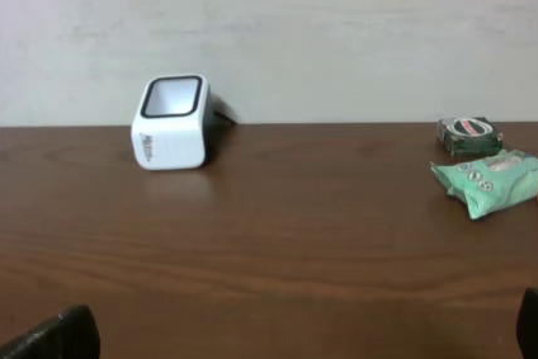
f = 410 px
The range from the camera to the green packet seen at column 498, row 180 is 395 mm.
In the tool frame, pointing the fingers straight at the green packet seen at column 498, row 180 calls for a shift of 190 mm to the right and 90 mm down.
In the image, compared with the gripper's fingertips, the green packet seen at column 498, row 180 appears higher.
